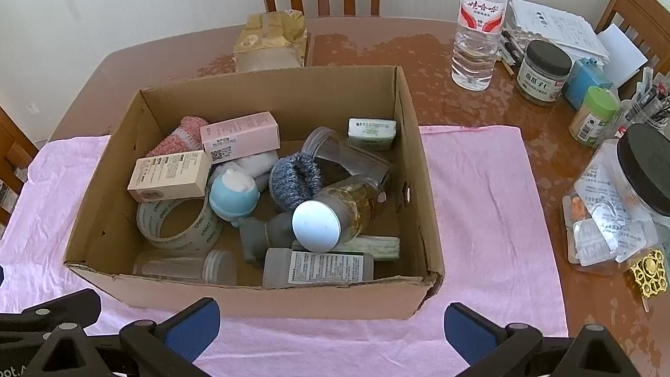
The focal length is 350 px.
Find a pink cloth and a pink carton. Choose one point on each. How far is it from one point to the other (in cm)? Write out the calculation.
Pink cloth: at (500, 264), depth ≈ 31.9 cm
Pink carton: at (250, 134), depth ≈ 33.7 cm
Offset in the image plane ≈ 28.1 cm
Depth offset = 33.7 - 31.9 = 1.8 cm
Straight-line distance = √(offset in the image plane² + depth offset²) = √(28.1² + 1.8²) = 28.2 cm
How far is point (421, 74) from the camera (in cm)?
47.4
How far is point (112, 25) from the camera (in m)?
0.99
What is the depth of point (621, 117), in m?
0.32
